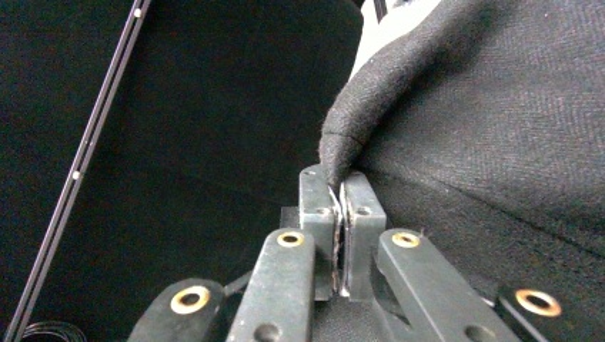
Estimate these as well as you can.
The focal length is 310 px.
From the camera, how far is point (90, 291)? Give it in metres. 1.10 metres
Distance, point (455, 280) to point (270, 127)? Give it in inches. 47 inches
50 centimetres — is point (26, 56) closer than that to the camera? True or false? false
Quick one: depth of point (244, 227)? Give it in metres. 1.29 metres
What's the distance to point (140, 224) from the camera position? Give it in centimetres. 111 centimetres
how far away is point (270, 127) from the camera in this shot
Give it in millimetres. 1229 millimetres
